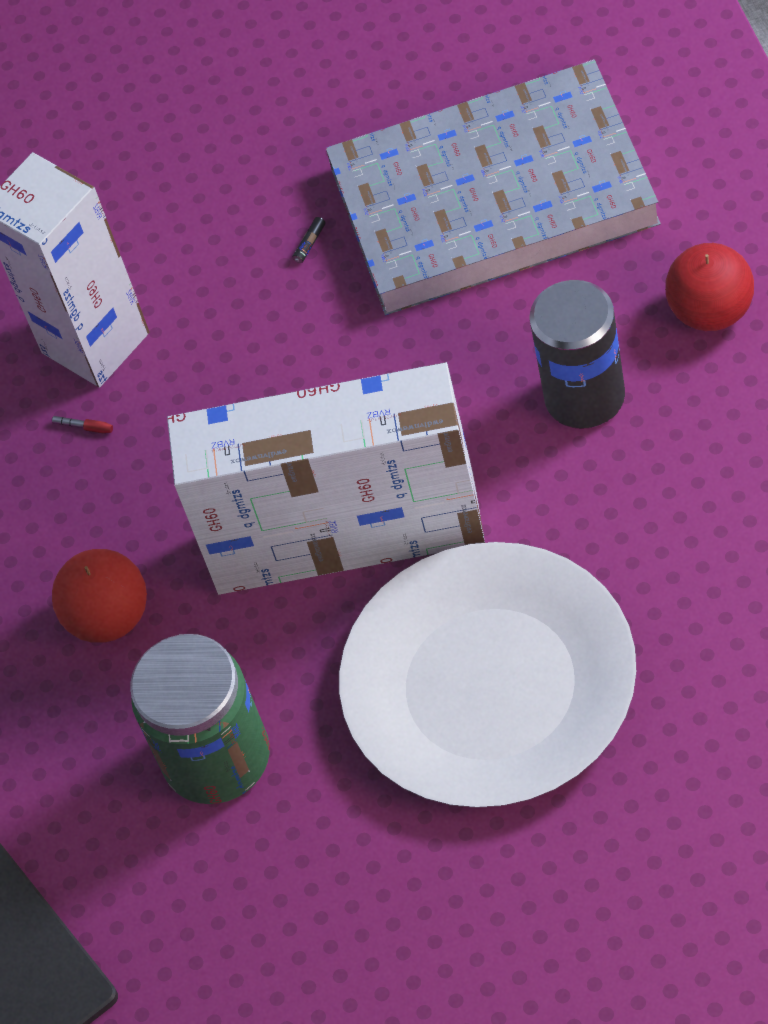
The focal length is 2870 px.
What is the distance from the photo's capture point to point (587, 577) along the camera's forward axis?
222.2cm

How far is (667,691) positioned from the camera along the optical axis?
218.7 cm

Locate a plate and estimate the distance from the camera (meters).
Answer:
[487,674], 2.213 meters

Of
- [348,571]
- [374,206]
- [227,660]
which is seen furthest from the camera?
[374,206]

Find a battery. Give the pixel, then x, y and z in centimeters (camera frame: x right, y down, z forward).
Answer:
(308, 240), at (-6.5, -23.2, 245.0)

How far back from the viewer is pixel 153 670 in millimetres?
2115

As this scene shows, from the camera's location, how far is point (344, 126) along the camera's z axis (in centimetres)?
252.3

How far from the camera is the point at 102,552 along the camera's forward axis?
225.5 centimetres

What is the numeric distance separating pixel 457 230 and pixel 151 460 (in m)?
0.321

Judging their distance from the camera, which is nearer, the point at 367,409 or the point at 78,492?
the point at 367,409

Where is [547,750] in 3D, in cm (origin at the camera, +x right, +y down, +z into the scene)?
(12.4, 18.0, 216.7)

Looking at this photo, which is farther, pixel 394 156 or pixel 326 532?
pixel 394 156

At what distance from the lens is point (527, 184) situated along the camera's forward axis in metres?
2.419

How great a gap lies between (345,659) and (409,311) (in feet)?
1.134

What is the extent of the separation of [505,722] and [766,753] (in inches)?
7.84

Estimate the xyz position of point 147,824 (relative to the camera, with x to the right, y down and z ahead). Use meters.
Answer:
(-0.181, 0.239, 2.194)

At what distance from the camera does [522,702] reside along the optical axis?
7.205ft

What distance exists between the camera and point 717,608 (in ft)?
7.276

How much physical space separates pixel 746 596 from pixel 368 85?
0.623 meters
